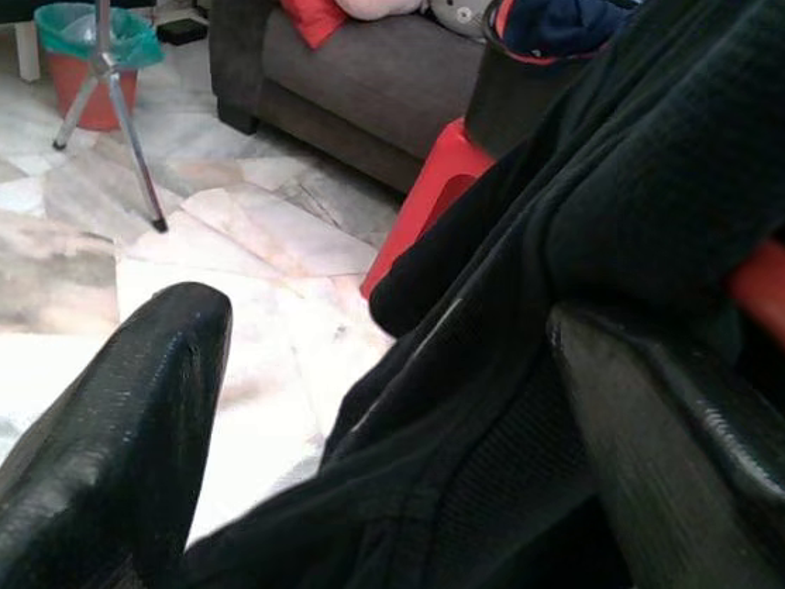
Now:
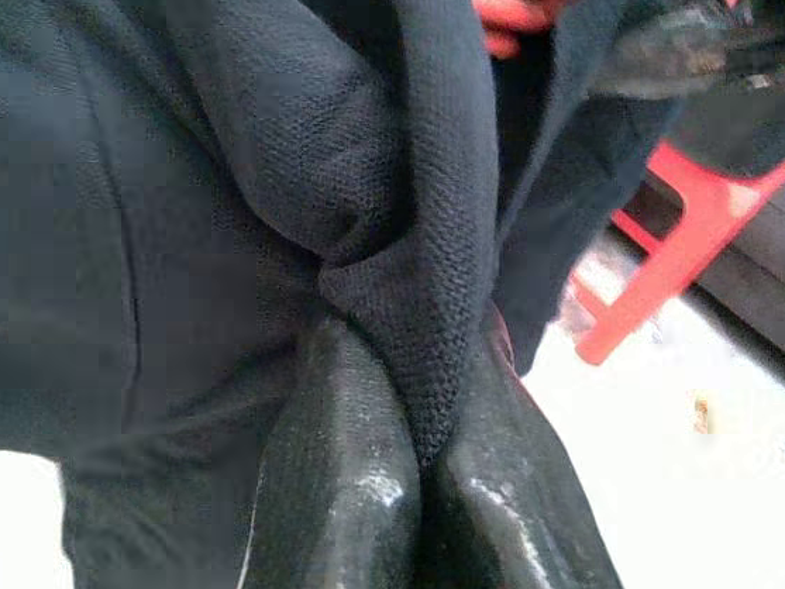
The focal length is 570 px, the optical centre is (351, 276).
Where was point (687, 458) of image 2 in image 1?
hidden
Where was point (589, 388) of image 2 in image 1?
hidden
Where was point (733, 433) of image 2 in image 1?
hidden
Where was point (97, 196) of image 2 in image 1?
out of view
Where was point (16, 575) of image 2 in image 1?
out of view
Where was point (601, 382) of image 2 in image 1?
hidden
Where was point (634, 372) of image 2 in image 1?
hidden
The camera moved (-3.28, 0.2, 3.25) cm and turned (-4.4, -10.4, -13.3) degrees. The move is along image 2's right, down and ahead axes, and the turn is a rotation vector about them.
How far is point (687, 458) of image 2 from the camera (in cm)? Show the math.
Match in image 1: hidden, so can't triangulate
Depth by eye ≈ 109.0 cm
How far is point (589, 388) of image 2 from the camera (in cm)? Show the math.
Match in image 1: hidden, so can't triangulate
Depth by eye ≈ 113.2 cm
